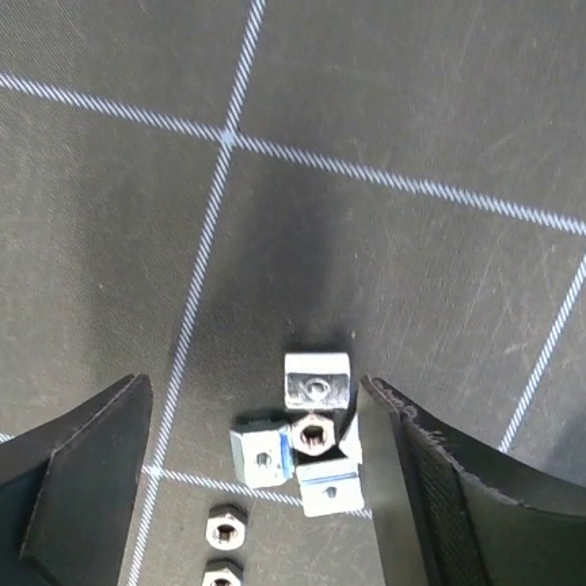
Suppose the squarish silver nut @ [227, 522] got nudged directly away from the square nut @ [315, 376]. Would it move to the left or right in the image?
left

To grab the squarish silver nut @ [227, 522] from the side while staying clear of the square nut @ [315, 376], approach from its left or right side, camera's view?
left

